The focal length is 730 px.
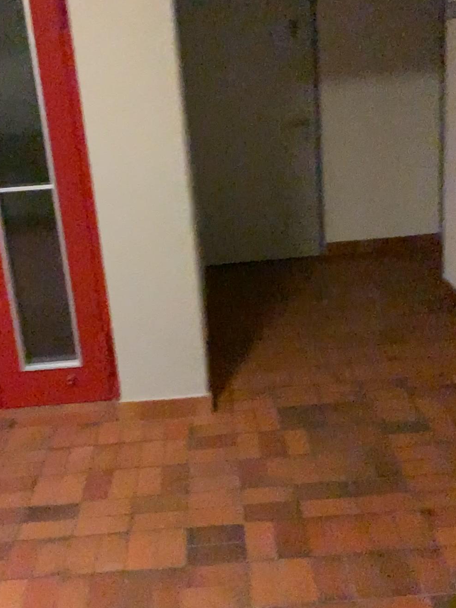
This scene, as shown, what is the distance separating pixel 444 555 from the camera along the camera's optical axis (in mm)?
2387

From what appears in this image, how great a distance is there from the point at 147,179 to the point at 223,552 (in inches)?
58.1

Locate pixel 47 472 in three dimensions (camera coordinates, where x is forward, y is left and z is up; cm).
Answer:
(300, 73, -69)

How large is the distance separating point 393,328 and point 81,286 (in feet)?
5.86

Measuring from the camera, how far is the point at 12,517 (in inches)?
107

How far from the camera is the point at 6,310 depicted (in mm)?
3402

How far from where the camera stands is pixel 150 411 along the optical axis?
3462 mm

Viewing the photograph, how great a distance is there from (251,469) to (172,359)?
65cm

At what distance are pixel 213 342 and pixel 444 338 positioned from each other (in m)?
1.24

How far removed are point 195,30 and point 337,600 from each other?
12.3ft

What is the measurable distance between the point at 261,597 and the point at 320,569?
0.22 m

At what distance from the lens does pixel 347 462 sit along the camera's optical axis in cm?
292

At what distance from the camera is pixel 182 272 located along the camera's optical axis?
3154 millimetres

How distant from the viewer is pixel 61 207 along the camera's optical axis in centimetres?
323

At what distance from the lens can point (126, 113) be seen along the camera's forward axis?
292 cm

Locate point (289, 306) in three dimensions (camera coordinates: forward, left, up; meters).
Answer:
(4.59, -0.38, -0.02)

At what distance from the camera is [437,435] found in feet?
10.0

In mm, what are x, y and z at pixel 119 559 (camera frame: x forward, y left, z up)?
(2472, 359, -844)
